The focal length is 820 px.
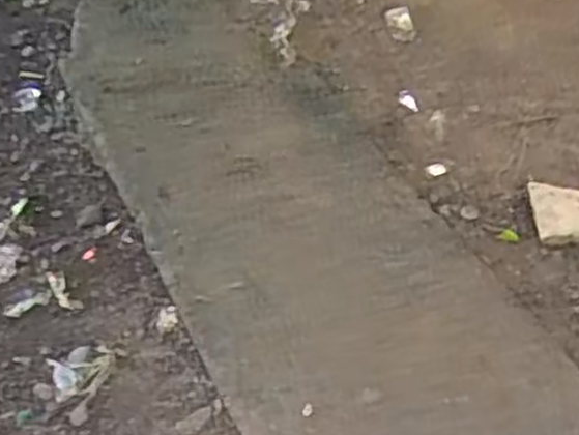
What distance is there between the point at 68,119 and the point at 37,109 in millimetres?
98

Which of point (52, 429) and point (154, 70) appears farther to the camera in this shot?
point (154, 70)

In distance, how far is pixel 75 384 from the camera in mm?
1311

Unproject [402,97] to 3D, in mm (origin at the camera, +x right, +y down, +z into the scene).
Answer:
(240, -254, 1771)

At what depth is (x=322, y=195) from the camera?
1.58m

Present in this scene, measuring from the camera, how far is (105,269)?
148.9 cm

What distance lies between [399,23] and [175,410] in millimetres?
1039

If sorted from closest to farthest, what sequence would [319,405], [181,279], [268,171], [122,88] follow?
[319,405] → [181,279] → [268,171] → [122,88]

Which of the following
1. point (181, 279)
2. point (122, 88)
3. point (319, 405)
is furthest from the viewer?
point (122, 88)

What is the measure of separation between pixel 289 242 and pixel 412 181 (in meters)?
0.30

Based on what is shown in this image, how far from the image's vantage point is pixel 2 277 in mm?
1488

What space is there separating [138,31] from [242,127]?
15.88 inches

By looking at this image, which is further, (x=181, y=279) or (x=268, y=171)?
(x=268, y=171)

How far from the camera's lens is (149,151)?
1655mm

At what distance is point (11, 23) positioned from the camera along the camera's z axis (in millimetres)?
2037

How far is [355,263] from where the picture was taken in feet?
4.80

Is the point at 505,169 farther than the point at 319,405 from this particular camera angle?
Yes

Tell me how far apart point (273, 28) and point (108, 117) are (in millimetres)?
473

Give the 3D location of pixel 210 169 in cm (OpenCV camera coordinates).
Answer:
(-15.7, -9.5, 163.8)

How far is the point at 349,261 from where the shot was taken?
4.809ft

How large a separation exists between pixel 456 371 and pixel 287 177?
0.53 meters

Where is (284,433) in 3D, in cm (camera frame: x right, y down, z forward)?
(-0.8, 32.3, 121.6)

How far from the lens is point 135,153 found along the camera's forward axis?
5.402 feet
